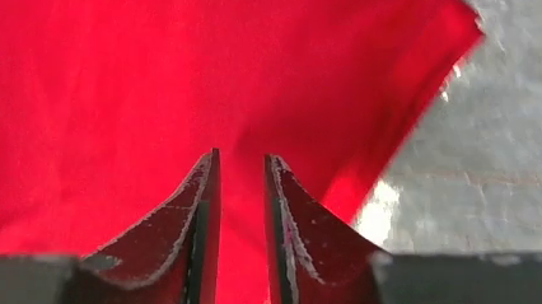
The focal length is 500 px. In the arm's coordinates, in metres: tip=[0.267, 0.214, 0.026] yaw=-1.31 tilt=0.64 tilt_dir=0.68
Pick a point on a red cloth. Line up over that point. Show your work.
Red cloth: pixel (76, 13)
Going straight down, the gripper lands at: (256, 147)
Offset right in the picture ≈ -0.062 m
Offset up in the picture ≈ 0.042 m
Picture right, in the arm's axes = (cos(yaw), sin(yaw)) = (cos(-1.31), sin(-1.31)) = (0.258, -0.966)
Picture up, in the arm's axes = (-sin(yaw), cos(yaw)) = (0.966, 0.258)
Move = offset right · picture right + offset up · picture up = -0.062 · (0.258, -0.966) + 0.042 · (0.966, 0.258) = (0.025, 0.071) m
Goal = tip + move = (0.267, 0.214) + (0.025, 0.071) = (0.292, 0.285) m
Distance to move = √(0.025² + 0.071²) = 0.075 m
Lined up already (within 0.02 m)? 0.075 ≥ 0.02, so no
